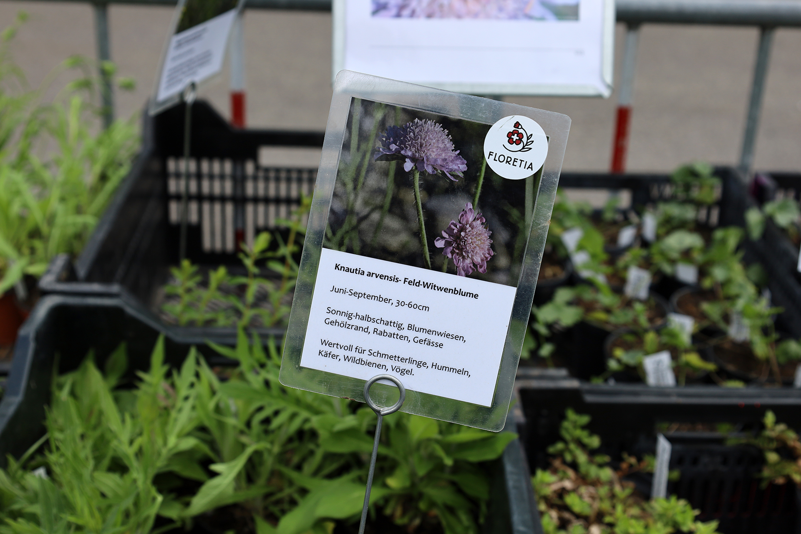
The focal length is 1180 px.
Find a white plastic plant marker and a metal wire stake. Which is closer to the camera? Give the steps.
White plastic plant marker: pixel (420, 250), depth: about 61.2 cm
Metal wire stake: pixel (186, 167), depth: about 101.5 cm
Depths: 61.2 < 101.5
Answer: white plastic plant marker
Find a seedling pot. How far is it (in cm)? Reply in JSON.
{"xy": [639, 375], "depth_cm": 96.0}
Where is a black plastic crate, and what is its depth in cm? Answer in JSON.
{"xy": [210, 209], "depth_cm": 111.7}
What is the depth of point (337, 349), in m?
0.621
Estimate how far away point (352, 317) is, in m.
0.617
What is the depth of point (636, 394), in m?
0.819
